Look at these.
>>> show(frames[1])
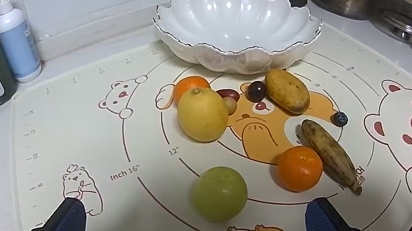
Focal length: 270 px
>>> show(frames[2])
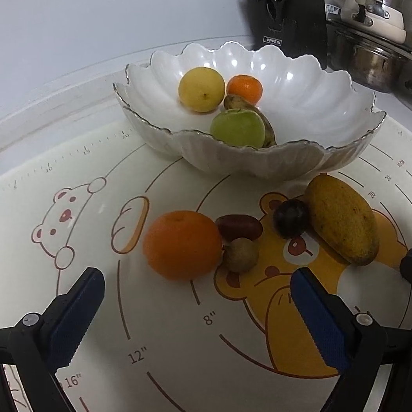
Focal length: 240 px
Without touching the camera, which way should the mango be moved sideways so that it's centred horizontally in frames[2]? Left
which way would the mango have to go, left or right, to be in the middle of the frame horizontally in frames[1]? Left
